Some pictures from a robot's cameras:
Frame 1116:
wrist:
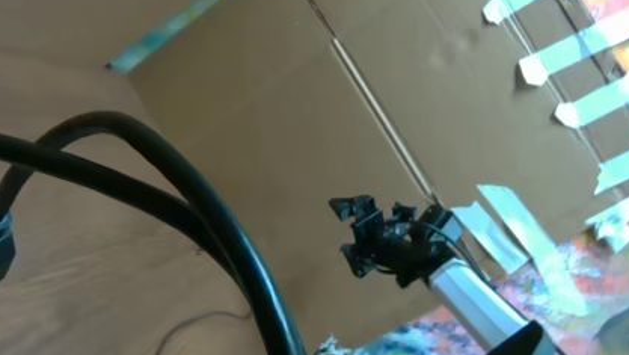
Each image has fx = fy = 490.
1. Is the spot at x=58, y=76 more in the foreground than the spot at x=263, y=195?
yes
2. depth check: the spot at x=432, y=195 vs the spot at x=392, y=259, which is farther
the spot at x=432, y=195
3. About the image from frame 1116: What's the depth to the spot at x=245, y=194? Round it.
approx. 111 centimetres
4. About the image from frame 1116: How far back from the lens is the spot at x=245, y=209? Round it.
approx. 111 centimetres
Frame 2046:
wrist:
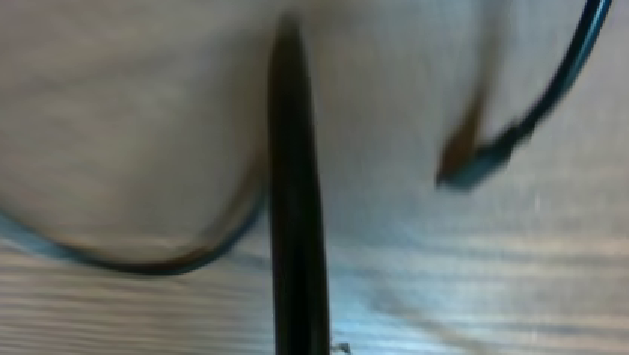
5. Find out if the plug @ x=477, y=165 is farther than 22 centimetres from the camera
no
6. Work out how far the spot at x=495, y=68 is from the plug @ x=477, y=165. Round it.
approx. 3 centimetres
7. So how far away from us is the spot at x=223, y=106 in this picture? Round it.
approx. 17 centimetres
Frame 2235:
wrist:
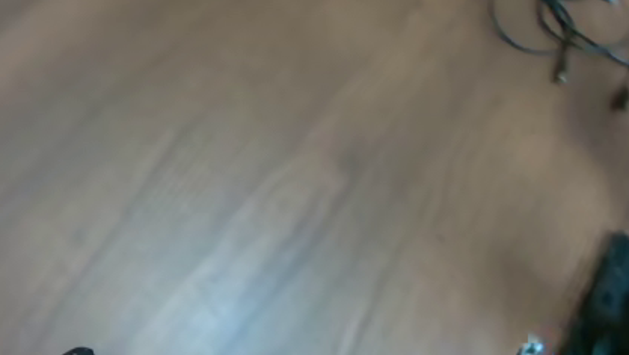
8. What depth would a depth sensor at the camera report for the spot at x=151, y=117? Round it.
approx. 57 centimetres
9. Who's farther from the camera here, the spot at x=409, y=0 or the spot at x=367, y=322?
the spot at x=409, y=0
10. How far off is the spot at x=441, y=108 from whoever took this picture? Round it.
approx. 64 centimetres
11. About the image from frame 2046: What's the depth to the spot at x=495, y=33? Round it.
approx. 15 centimetres
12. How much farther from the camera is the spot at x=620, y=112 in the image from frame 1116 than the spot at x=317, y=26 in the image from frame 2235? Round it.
28 centimetres
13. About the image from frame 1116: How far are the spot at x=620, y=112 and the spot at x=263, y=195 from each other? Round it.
approx. 73 centimetres
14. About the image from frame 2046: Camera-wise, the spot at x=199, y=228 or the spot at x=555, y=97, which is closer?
the spot at x=555, y=97
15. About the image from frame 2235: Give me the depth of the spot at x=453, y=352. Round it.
approx. 51 centimetres
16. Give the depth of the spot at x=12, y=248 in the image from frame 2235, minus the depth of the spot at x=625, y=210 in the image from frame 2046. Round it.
32 centimetres
